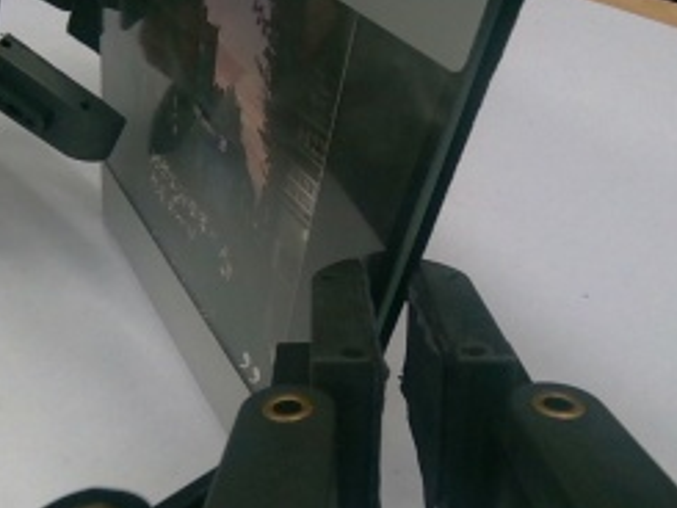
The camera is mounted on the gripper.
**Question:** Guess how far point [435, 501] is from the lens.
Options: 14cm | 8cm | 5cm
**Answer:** 8cm

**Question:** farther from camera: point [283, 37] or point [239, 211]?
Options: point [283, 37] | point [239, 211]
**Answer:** point [239, 211]

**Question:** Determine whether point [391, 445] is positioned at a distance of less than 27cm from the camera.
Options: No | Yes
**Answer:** Yes

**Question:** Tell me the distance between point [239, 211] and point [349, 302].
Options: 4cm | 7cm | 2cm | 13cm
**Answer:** 7cm

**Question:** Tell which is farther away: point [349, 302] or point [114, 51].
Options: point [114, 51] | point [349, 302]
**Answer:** point [114, 51]

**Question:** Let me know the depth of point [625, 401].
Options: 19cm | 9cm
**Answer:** 19cm

